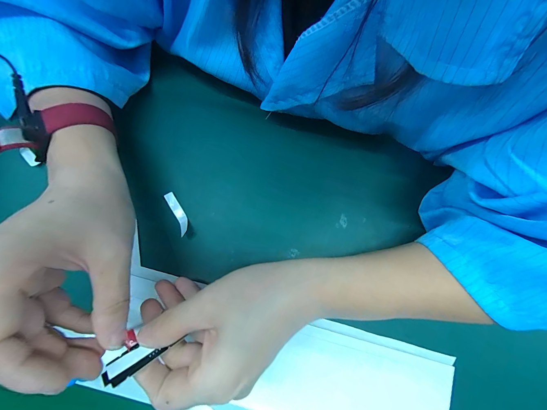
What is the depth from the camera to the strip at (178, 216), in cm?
22.8
